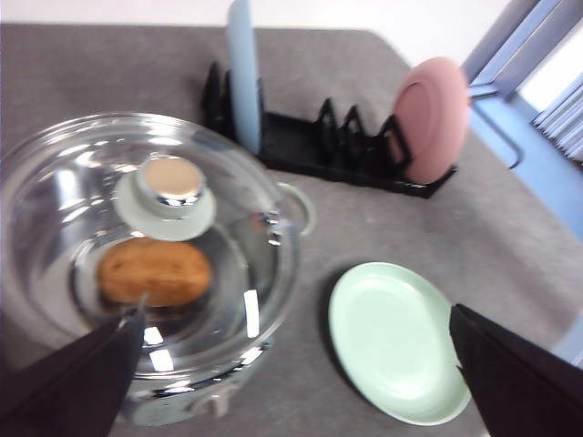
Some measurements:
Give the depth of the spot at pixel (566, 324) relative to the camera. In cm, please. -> 68.6 cm.
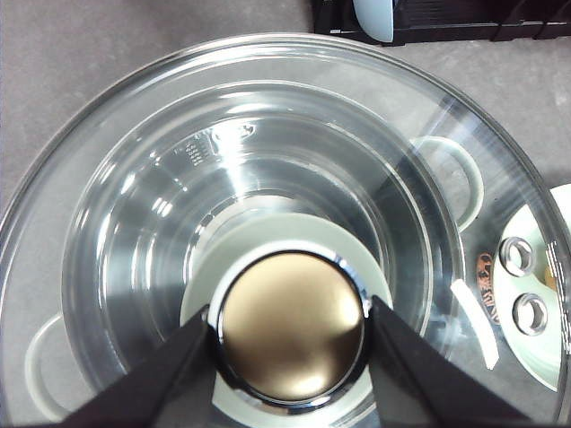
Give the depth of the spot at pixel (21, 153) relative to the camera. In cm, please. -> 38.7 cm.
